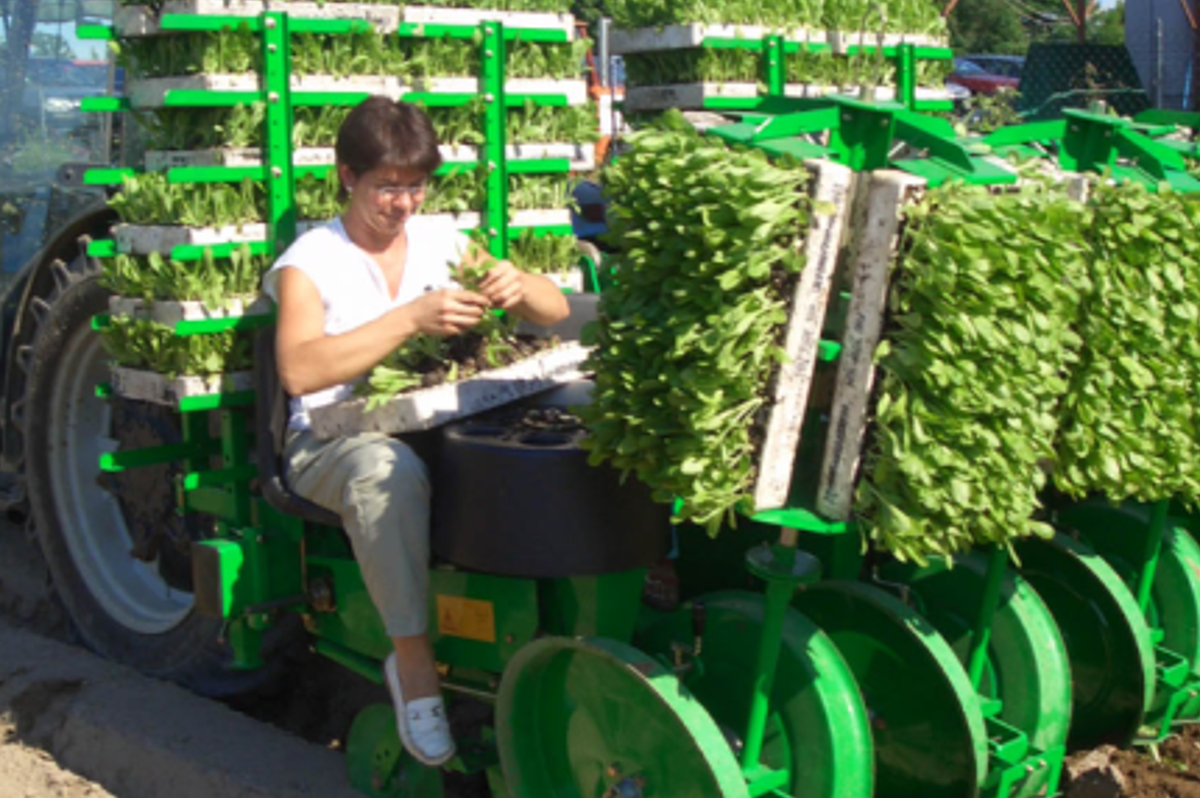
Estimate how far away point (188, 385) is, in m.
4.328
